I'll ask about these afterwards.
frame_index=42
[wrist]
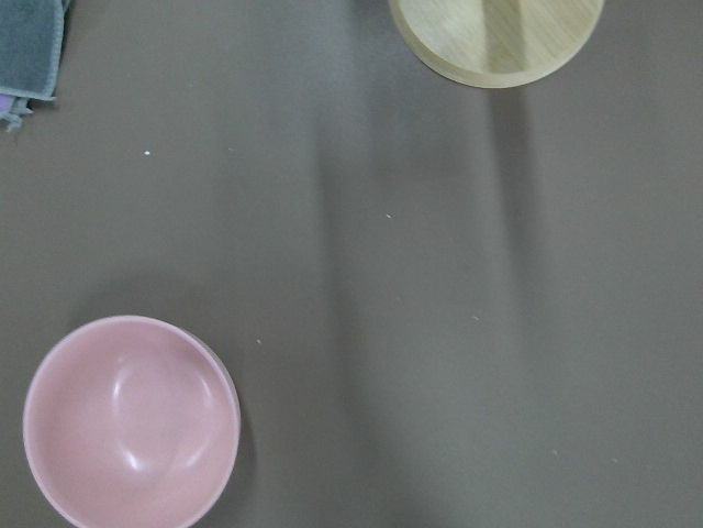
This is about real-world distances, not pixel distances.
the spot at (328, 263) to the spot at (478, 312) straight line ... 4 in
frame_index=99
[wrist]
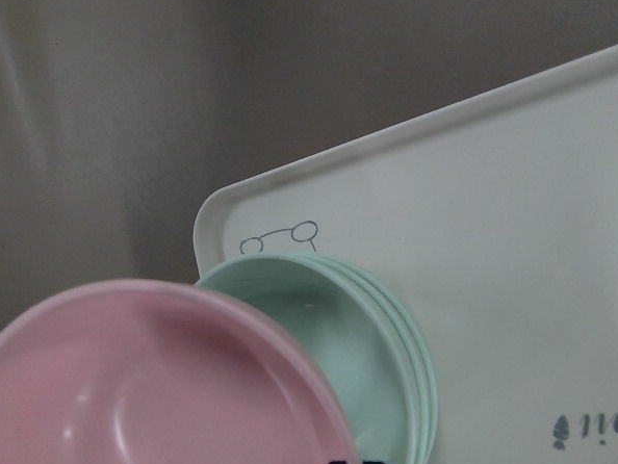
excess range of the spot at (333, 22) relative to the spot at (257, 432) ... 4 in
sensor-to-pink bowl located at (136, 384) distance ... 8 in
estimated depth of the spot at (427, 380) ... 10 in
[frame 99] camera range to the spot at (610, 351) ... 9 in
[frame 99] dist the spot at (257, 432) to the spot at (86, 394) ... 3 in
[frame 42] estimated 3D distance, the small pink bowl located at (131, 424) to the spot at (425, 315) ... 9 in
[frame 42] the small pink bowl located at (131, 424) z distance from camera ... 14 in
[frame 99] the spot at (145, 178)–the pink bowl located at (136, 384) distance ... 8 in
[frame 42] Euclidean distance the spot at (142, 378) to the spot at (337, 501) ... 6 in
